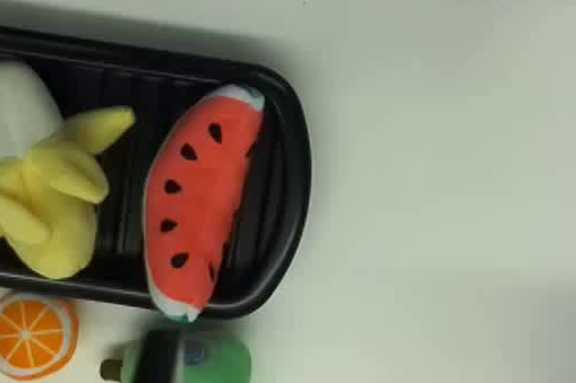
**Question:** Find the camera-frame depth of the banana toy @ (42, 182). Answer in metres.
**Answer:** 0.466 m

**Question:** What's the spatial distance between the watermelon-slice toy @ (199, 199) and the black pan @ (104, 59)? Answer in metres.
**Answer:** 0.098 m

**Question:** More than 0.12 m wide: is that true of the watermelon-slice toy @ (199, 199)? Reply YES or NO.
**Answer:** NO

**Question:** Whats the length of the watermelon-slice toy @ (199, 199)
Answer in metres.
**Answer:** 0.129 m

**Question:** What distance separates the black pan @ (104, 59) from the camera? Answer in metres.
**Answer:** 0.475 m

